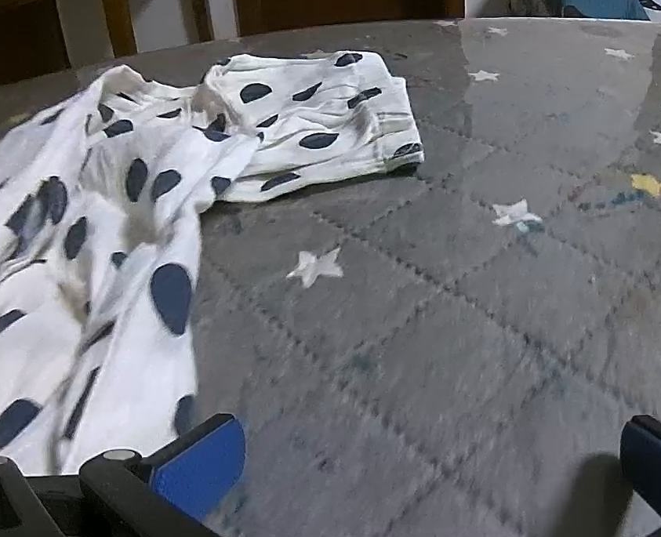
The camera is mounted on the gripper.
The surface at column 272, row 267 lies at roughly 0.234 m from the camera.
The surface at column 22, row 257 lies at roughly 0.211 m from the camera.
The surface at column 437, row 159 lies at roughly 0.289 m from the camera.
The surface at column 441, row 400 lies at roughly 0.169 m from the camera.
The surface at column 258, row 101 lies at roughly 0.358 m from the camera.
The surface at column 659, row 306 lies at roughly 0.185 m from the camera.
